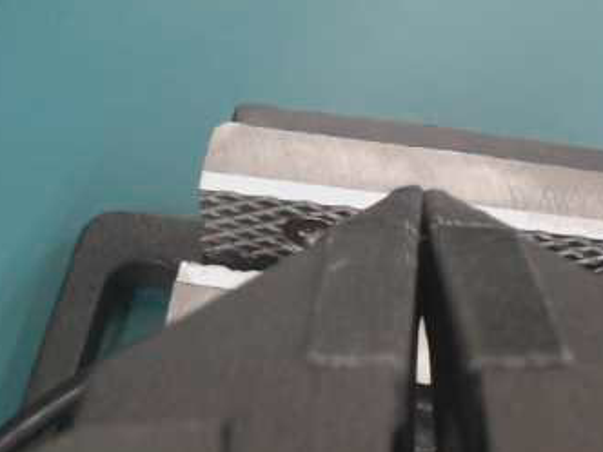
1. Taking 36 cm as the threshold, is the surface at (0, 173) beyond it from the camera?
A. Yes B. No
B
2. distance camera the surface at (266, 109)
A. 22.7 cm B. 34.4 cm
A
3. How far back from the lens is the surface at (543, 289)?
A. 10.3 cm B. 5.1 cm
A
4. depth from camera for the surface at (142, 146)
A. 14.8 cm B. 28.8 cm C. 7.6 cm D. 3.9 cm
B
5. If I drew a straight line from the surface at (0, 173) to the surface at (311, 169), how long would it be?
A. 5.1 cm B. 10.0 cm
B
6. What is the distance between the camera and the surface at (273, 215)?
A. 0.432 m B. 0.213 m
B
